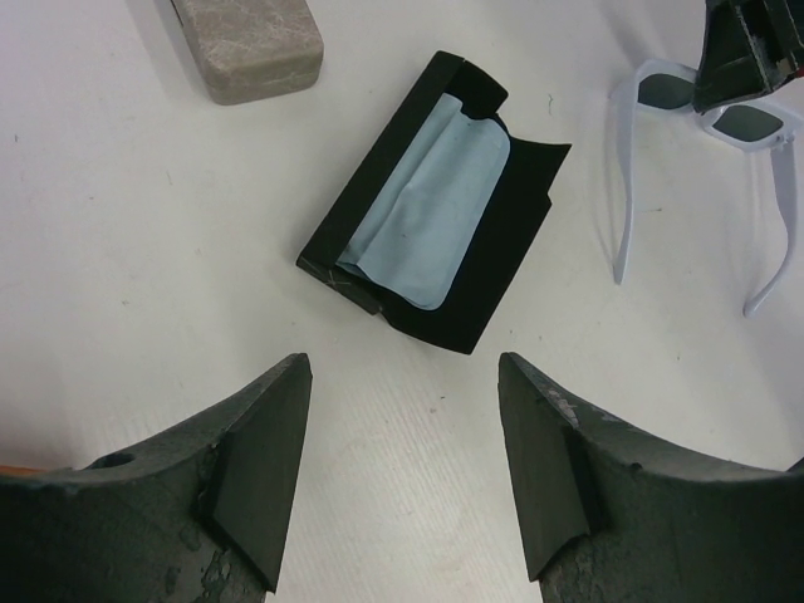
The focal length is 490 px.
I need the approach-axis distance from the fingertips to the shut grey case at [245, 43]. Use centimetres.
The along-axis distance from the fingertips to the shut grey case at [245, 43] works out to 18.7 cm.
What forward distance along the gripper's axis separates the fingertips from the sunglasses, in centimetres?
The remaining forward travel before the fingers are even with the sunglasses is 21.4 cm.
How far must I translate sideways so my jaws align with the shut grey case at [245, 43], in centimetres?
The lateral shift required before the jaws line up with the shut grey case at [245, 43] is 8.2 cm left.
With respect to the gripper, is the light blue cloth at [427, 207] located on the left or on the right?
To line up with the light blue cloth, the gripper must shift right.
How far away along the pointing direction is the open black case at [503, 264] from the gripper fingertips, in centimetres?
The gripper's remaining advance to be level with the open black case at [503, 264] is 11.2 cm.
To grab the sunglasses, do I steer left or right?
The sunglasses lie to the gripper's right.
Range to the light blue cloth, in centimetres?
From the lens, the light blue cloth is about 29.3 cm away.
